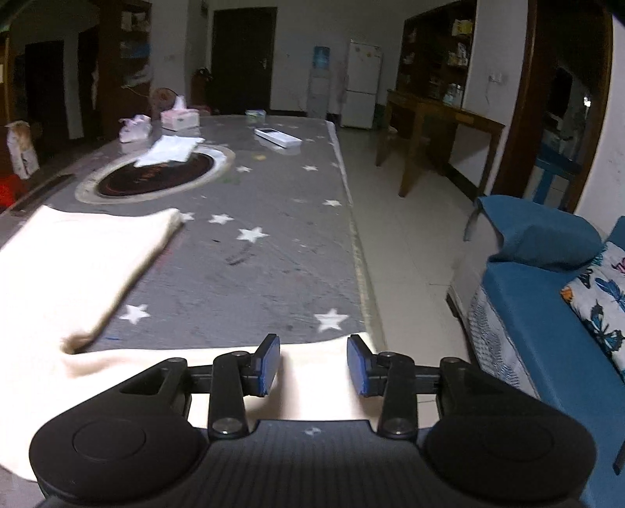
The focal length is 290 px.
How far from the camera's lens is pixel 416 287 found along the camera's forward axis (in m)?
1.30

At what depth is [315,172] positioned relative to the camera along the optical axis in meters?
0.47

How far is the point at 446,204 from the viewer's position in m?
2.14

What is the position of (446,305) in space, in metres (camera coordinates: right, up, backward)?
(0.610, -0.158, -1.217)

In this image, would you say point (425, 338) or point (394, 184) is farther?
point (394, 184)

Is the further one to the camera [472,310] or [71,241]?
[472,310]

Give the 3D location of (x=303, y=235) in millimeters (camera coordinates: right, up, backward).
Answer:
(-10, 37, -305)

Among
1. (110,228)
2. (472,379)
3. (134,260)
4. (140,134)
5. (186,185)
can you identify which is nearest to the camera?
(472,379)

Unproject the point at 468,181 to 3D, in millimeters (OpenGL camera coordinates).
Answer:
(1430, 823, -2299)

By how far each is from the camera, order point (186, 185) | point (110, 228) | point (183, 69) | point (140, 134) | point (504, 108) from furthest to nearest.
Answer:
point (183, 69) > point (504, 108) > point (140, 134) > point (186, 185) > point (110, 228)

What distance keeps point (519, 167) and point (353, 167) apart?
150.2 centimetres

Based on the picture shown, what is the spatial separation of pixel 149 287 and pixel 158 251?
5.2 cm

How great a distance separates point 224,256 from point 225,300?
0.06m

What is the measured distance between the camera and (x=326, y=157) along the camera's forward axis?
537 millimetres

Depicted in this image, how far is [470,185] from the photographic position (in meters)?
2.28

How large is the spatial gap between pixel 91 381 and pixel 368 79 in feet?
15.21

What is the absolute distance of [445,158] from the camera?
2658mm

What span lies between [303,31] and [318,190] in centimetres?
472.4

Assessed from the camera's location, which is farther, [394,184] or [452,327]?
[394,184]

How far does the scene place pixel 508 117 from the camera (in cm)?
160.8

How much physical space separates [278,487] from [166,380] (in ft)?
0.17

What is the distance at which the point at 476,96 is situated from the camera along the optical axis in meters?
1.95

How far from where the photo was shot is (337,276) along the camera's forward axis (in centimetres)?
25.8
